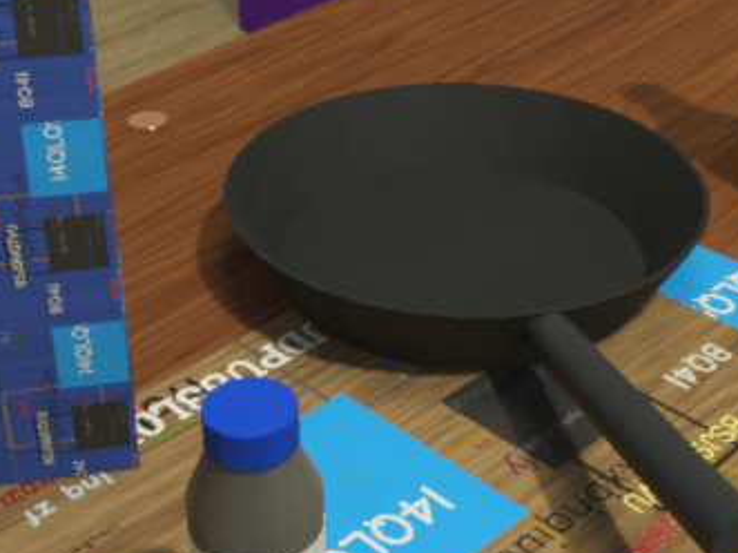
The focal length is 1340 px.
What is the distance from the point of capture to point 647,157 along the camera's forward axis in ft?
2.33

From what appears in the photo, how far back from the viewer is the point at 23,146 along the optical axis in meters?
0.47

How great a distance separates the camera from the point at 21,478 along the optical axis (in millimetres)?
542

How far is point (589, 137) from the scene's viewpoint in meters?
0.74

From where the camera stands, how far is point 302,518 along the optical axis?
1.352 feet

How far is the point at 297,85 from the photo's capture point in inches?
34.37

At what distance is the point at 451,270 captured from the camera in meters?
0.67

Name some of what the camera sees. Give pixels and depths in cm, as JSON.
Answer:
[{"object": "pan", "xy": [493, 244], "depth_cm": 69.5}]

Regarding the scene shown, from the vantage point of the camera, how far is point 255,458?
0.40 meters
